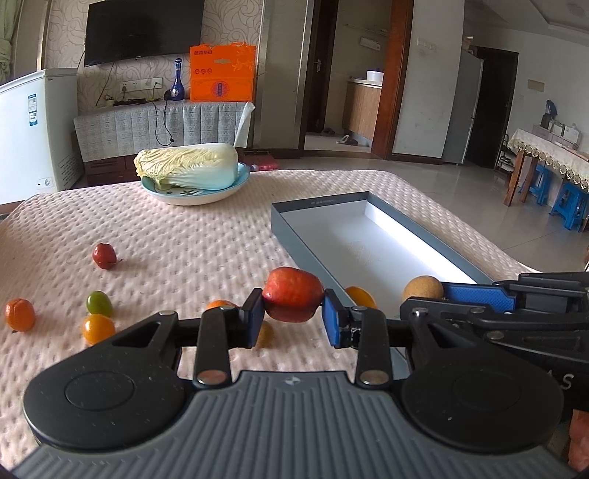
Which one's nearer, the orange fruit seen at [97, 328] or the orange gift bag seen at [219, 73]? The orange fruit.
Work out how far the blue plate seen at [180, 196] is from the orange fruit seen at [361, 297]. 12.1 in.
